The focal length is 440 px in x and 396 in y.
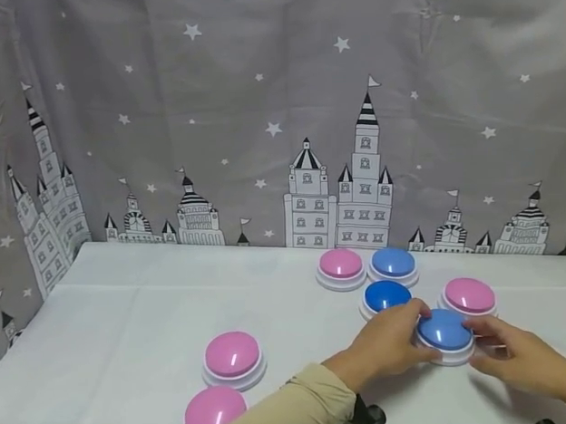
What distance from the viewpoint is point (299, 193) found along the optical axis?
767 mm

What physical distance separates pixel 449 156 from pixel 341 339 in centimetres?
35.5

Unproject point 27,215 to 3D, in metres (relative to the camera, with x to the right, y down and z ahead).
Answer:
(-0.388, 0.005, 0.678)

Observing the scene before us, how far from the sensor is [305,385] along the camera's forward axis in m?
0.480

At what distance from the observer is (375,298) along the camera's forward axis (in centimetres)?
68.2

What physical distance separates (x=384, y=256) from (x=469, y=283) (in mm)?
139

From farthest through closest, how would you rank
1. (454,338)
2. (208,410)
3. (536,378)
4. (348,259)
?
(348,259)
(454,338)
(208,410)
(536,378)

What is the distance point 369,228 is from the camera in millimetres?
796

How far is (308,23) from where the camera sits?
0.609 metres

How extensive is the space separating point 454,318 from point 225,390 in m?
0.330

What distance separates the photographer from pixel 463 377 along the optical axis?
1.937ft

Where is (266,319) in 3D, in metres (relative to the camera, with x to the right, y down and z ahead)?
(-0.024, 0.177, 0.668)

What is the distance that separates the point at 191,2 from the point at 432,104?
1.249 feet

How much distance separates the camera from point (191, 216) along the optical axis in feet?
2.644

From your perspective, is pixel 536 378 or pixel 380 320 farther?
pixel 380 320

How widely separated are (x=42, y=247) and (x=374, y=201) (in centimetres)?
55.8

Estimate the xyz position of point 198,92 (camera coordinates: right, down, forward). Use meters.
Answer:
(-0.128, -0.204, 0.658)

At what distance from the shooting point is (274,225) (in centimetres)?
80.6

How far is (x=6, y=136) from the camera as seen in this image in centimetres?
61.8

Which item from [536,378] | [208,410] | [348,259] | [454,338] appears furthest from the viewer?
[348,259]

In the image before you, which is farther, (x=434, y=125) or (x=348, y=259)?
(x=348, y=259)

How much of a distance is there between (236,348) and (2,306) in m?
0.340
